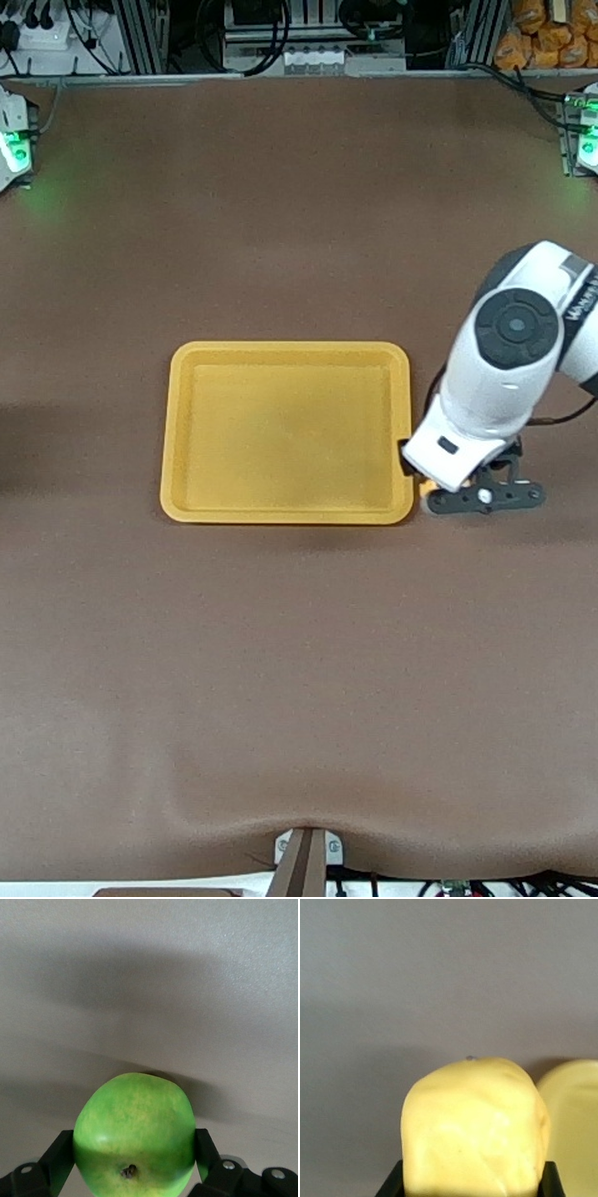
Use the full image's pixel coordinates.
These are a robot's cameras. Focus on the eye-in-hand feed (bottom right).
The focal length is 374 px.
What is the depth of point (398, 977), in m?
0.244
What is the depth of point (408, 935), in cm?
24.0
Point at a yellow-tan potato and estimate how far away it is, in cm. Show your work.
Pixel: (474, 1147)
Edges: (402, 1169), (542, 1169)
Size in pixels = 542 - 402 = 140 px
Real size ≈ 5.2 cm
Distance from the camera = focal length × real size / size in pixels = 374 × 5.2 / 140 = 13.9 cm
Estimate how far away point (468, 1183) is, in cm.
13.0
